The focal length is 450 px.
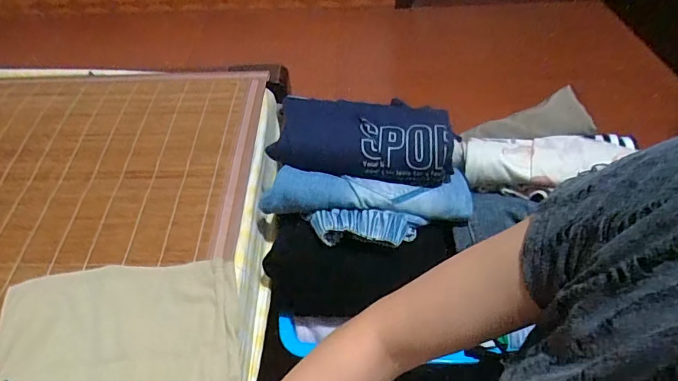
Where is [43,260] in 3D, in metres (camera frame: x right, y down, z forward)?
(-0.410, 0.098, 0.628)

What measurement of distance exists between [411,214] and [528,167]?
0.176m

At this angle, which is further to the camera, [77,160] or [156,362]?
[77,160]

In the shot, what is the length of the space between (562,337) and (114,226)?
596mm

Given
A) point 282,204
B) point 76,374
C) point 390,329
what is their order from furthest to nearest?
point 282,204 > point 76,374 > point 390,329

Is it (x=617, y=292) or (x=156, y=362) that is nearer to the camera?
(x=617, y=292)

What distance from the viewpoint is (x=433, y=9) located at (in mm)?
1610

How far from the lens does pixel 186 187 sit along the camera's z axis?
2.275 feet

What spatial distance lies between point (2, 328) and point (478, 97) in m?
1.529

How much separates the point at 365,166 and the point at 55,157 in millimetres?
514

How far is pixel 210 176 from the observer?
2.334 ft

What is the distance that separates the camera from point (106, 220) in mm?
664

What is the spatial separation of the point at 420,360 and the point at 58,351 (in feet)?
1.420

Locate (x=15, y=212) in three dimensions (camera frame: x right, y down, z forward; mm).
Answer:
(-487, 33, 680)

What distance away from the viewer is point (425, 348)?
1.282 ft

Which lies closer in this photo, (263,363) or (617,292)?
(617,292)

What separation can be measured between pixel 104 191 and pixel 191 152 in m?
0.143

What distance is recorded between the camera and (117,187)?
70.6 cm

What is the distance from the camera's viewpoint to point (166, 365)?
1.729 ft

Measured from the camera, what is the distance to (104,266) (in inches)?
24.12

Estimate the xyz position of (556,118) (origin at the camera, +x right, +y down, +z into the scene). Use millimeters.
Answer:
(368, -121, 764)

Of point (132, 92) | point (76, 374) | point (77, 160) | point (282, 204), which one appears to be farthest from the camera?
point (132, 92)

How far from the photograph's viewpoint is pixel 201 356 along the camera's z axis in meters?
0.530
